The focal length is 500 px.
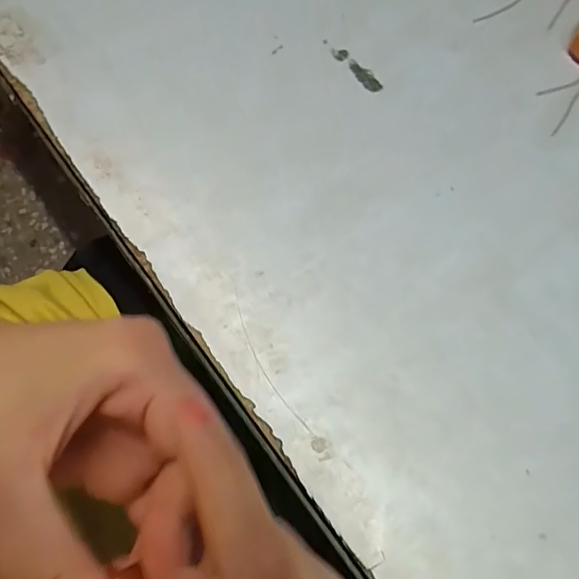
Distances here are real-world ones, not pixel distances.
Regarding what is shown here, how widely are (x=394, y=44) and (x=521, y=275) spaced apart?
139mm

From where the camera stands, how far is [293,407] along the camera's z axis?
215 mm

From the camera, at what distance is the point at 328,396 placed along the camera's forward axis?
0.714ft

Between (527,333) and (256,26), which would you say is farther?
(256,26)

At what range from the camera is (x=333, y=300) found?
0.230 m

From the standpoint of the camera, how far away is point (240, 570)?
0.350 ft

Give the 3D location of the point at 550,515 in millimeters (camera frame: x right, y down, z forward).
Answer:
(103, 90, 211)

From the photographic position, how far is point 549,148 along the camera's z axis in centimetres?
25.4

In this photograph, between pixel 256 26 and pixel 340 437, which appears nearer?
pixel 340 437

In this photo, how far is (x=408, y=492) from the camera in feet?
0.691

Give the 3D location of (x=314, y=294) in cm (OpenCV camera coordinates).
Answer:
(1.0, 0.3, 23.0)

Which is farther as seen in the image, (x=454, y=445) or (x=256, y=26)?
(x=256, y=26)

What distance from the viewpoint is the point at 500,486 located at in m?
0.214

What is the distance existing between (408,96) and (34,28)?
0.199 m

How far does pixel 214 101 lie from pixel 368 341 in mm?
142

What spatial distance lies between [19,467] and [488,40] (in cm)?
29.1

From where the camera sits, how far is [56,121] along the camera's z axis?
0.244 meters

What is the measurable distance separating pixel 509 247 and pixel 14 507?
219 mm

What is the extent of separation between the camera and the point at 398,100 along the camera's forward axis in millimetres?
261

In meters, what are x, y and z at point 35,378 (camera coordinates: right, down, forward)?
(-0.073, 0.025, 0.137)

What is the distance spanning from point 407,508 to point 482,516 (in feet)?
0.098

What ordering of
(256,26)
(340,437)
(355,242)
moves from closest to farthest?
(340,437) < (355,242) < (256,26)

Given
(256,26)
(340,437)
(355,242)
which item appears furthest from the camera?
(256,26)
